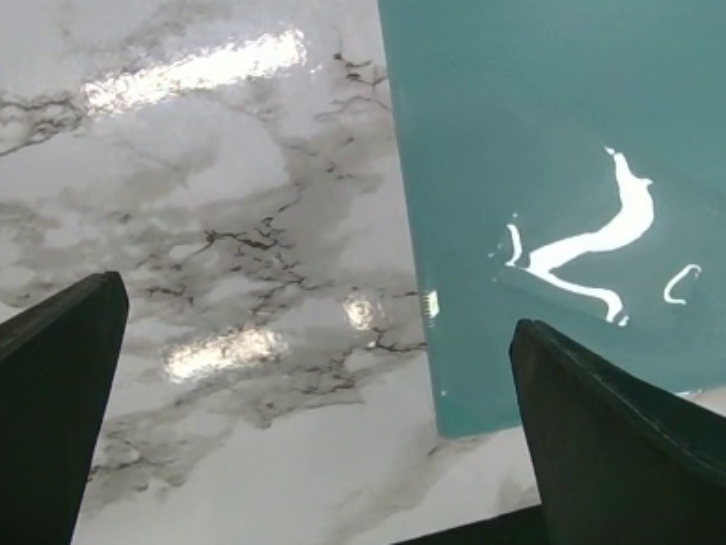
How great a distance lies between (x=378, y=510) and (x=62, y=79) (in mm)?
234

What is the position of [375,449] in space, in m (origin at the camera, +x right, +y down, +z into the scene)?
(0.005, 0.079, 0.335)

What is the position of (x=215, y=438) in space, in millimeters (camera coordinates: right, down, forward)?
(-66, 73, 325)

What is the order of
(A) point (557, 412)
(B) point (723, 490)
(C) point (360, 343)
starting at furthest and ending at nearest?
(C) point (360, 343), (A) point (557, 412), (B) point (723, 490)

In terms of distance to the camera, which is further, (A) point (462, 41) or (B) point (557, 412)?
(A) point (462, 41)

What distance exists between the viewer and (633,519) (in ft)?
0.30

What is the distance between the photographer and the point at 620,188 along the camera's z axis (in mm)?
325

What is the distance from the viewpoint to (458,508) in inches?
13.64

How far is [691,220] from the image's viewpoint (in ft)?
1.09

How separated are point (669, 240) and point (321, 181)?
16.0 cm

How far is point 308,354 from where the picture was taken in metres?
0.32

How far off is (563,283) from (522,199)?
0.04 metres

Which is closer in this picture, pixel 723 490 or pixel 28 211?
pixel 723 490

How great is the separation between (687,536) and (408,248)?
244mm

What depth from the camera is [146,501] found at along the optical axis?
326 millimetres

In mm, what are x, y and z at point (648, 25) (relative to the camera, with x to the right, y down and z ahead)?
(124, -107, 312)

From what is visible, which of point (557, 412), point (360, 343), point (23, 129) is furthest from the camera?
point (360, 343)

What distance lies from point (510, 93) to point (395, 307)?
0.345 ft

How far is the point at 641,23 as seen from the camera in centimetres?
31.2

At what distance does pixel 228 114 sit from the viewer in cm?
29.8

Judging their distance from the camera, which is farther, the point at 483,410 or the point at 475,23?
the point at 483,410

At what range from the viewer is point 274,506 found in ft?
1.10

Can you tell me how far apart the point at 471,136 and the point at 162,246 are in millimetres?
140
